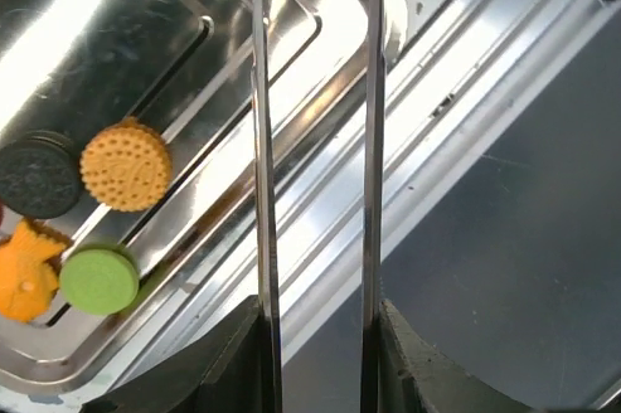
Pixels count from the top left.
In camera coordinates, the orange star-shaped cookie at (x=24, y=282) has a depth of 285 millimeters.
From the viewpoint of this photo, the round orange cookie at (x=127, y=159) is 275 millimeters away.
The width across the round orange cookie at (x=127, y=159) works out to 49 millimeters.
